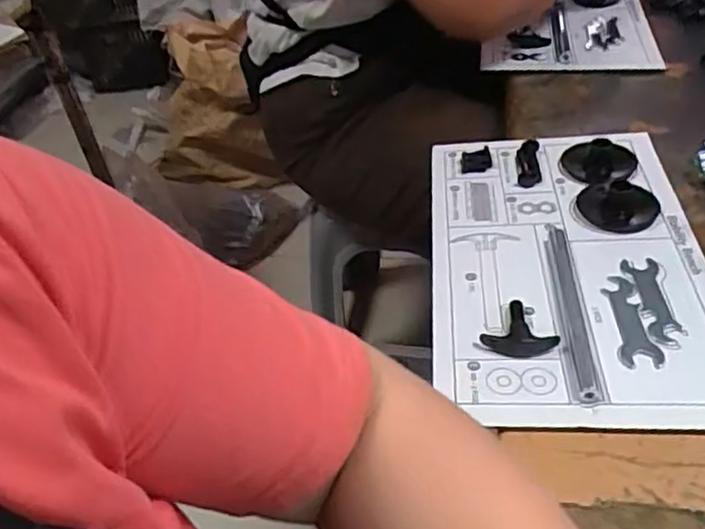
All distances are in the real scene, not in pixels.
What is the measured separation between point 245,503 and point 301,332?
0.075 metres

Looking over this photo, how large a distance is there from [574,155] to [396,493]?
51.8 cm

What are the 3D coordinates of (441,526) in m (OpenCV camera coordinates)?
(0.035, 0.104, 0.262)

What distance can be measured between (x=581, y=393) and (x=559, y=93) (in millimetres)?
515

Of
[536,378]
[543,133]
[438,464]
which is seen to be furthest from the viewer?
[543,133]

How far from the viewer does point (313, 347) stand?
279 mm

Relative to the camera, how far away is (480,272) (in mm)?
573

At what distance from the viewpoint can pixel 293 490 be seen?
0.271m

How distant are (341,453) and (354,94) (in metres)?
0.759

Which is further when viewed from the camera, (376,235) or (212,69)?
(212,69)

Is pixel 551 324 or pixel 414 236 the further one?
pixel 414 236

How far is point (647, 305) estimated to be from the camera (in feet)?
1.722

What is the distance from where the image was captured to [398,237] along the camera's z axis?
1050 mm

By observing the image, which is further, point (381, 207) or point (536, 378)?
point (381, 207)

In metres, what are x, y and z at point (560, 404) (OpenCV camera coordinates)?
(0.145, 0.097, 0.460)

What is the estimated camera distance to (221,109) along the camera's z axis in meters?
2.061

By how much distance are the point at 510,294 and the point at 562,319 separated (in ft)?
0.148

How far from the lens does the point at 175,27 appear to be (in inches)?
82.06

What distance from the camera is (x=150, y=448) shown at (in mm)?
222

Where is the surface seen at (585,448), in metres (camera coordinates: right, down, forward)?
(0.153, 0.121, 0.435)

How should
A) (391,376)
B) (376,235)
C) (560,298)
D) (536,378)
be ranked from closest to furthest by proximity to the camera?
(391,376) → (536,378) → (560,298) → (376,235)

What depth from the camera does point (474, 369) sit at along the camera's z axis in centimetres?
49.3

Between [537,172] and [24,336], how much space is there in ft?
1.867
